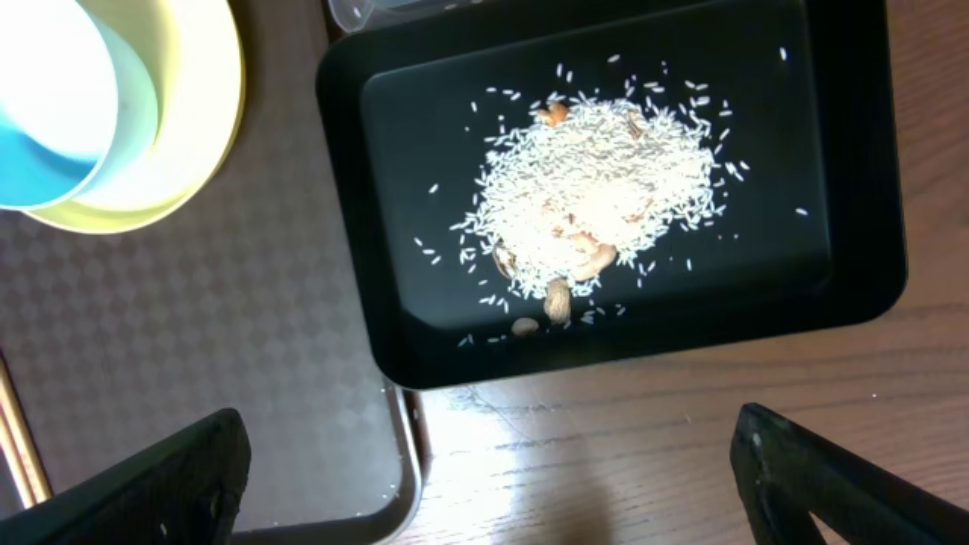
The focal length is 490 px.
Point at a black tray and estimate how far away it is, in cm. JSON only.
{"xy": [806, 273], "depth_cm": 27.7}
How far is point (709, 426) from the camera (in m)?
0.29
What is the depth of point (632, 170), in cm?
27.3
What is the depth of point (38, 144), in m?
0.30
